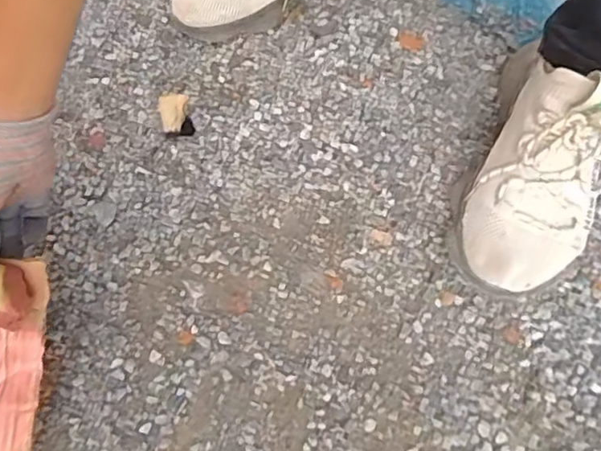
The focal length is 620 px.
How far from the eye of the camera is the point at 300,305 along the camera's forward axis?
20.96 inches

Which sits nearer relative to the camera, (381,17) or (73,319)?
(73,319)

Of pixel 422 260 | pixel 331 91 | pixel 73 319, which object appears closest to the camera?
pixel 73 319

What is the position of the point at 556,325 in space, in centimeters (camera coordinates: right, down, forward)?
(20.5, 8.0, 54.7)

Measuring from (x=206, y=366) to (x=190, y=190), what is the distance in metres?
0.162

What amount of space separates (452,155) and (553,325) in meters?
0.170

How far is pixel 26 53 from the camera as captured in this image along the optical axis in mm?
337

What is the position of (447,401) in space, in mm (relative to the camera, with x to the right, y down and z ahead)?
(111, 136, 516)

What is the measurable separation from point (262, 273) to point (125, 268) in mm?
120

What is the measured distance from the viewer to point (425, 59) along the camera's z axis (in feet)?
2.117

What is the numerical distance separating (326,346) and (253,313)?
2.55 inches

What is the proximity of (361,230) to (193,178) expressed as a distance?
6.34 inches

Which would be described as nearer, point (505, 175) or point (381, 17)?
point (505, 175)

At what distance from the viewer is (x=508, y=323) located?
1.784 feet

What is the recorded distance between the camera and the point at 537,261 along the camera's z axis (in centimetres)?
53.0

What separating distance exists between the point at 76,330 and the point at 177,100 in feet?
0.773

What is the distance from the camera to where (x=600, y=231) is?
590 millimetres

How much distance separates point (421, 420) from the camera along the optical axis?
1.664 ft

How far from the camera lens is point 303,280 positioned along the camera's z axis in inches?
21.28

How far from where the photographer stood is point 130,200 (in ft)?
1.828

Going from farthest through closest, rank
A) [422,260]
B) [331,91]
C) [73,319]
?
[331,91] → [422,260] → [73,319]

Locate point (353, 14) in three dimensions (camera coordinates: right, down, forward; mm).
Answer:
(56, -228, 664)

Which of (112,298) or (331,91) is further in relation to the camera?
(331,91)
